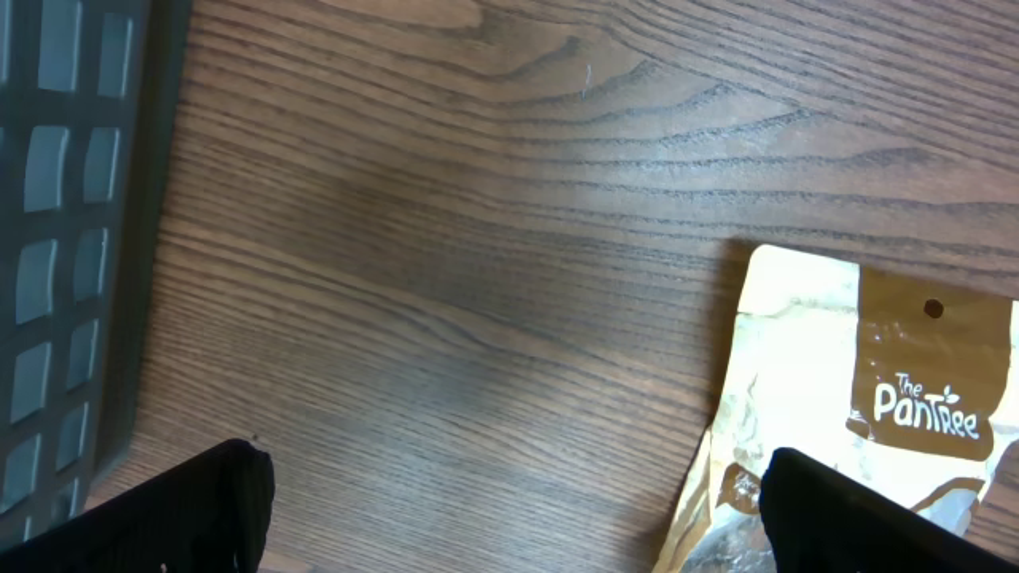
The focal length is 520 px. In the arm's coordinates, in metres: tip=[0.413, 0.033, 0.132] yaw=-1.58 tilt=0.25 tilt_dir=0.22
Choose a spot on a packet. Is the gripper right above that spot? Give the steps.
Packet: pixel (871, 384)
Going straight down, the gripper lands at: (529, 297)
Gap right in the image ≈ 0.129 m
Gap up in the image ≈ -0.021 m
Image right, in the arm's axes = (cos(yaw), sin(yaw)) = (cos(-1.58), sin(-1.58)) = (-0.009, -1.000)
Image up, in the arm's axes = (-sin(yaw), cos(yaw)) = (1.000, -0.009)
Move = gap right * image right + gap up * image up = 0.129 * (-0.009, -1.000) + (-0.021) * (1.000, -0.009) = (-0.022, -0.129) m
New position = tip + move = (0.413, 0.033) + (-0.022, -0.129) = (0.391, -0.096) m
Distance to move = sqrt((-0.022)^2 + (-0.129)^2) = 0.131 m
Lined up (within 0.02 m)? 0.131 >= 0.02, so no
